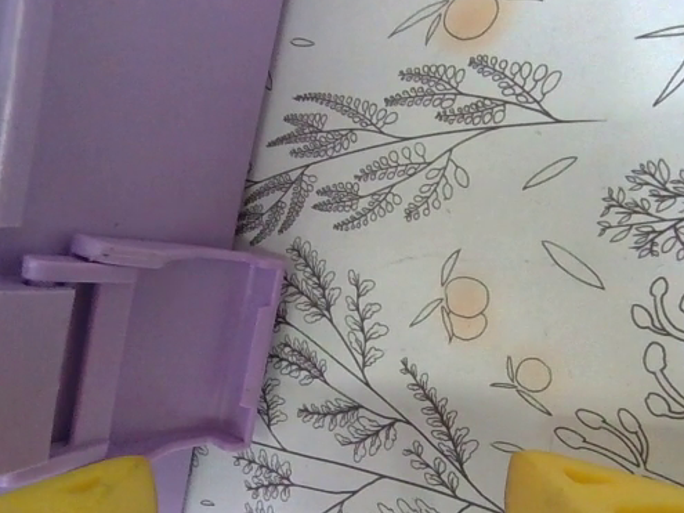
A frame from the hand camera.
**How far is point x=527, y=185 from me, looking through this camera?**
Point x=527, y=185 sits about 10.9 centimetres away.

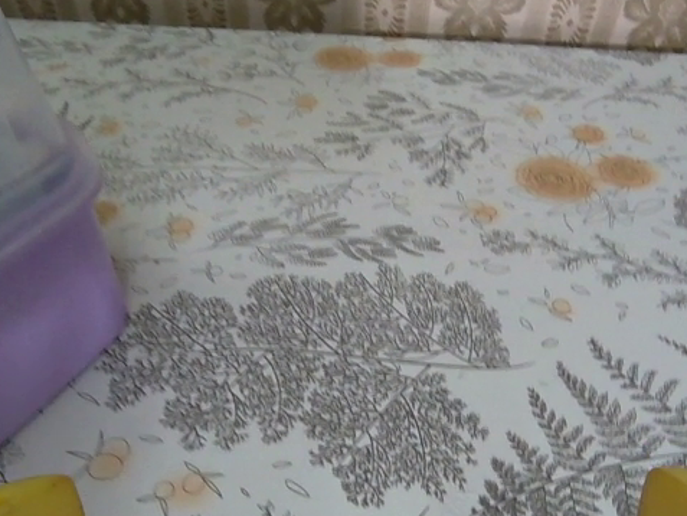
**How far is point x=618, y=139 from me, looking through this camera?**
Point x=618, y=139 sits about 32.9 centimetres away.

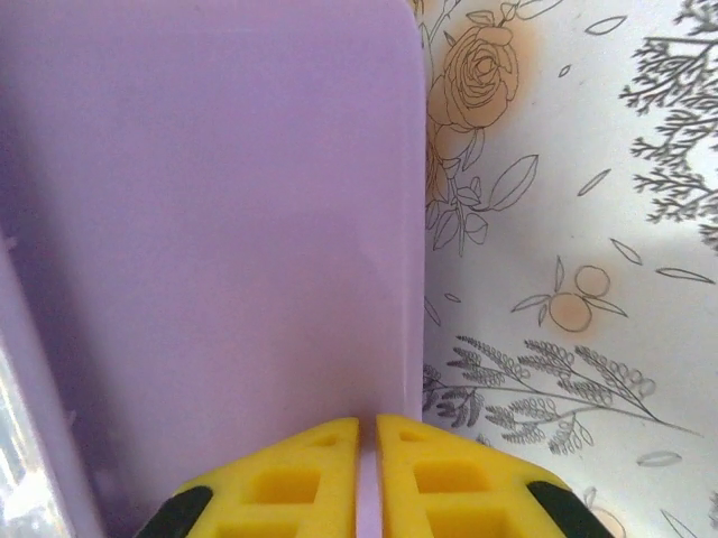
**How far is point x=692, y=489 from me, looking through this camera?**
Point x=692, y=489 sits about 9.6 centimetres away.

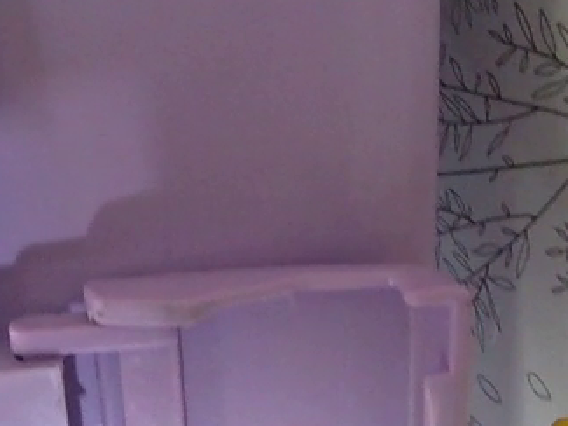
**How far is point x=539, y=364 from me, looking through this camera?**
Point x=539, y=364 sits about 13.0 centimetres away.

